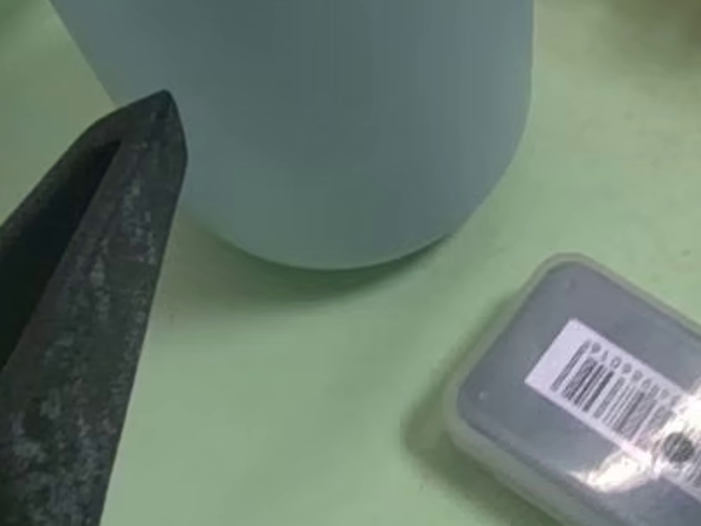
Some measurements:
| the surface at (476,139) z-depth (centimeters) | 17 |
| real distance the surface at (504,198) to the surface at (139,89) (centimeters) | 8 |
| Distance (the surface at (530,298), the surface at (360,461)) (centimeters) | 4 |
